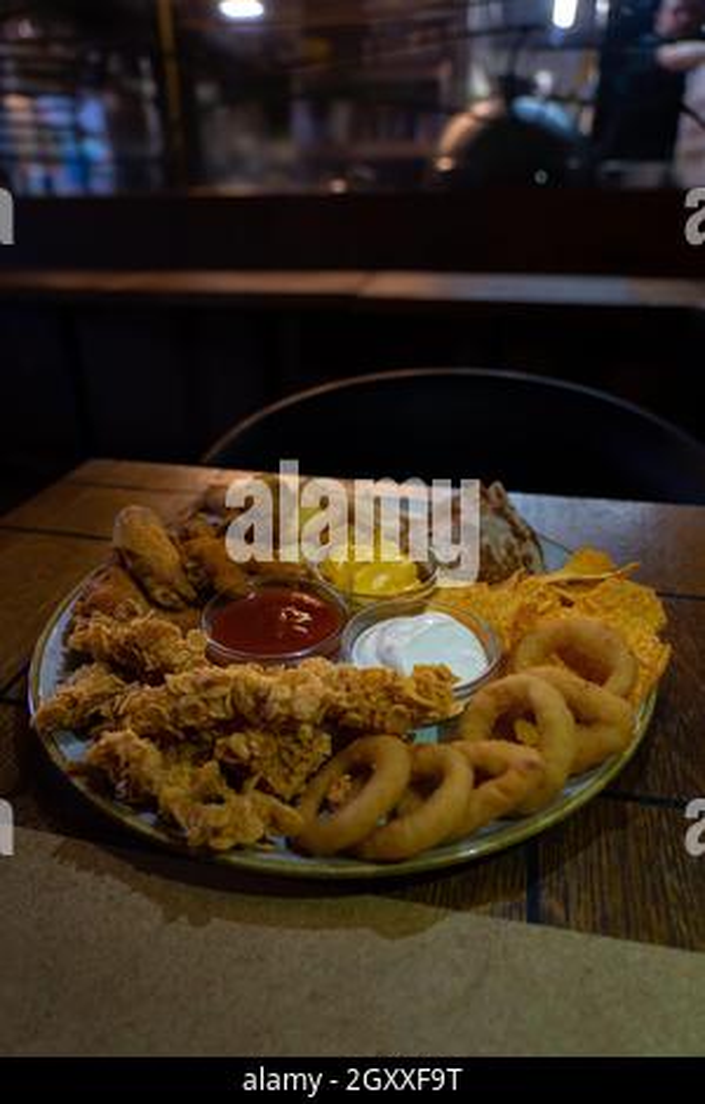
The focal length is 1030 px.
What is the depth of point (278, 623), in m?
0.57
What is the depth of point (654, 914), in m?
0.41
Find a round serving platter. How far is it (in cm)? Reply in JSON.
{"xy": [278, 849], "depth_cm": 42.2}
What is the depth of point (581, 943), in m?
0.40
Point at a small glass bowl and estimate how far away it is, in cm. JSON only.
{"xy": [426, 607], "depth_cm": 58.3}
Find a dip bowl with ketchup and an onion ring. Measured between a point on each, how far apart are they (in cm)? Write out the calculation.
Dip bowl with ketchup: pixel (276, 623), depth ≈ 57.5 cm
Onion ring: pixel (546, 726), depth ≈ 44.8 cm
Difference in the image plane ≈ 13.2 cm
Depth difference = 57.5 - 44.8 = 12.7 cm
Straight-line distance = sqrt(difference in the image plane^2 + depth difference^2) = sqrt(13.2^2 + 12.7^2) = 18.3 cm
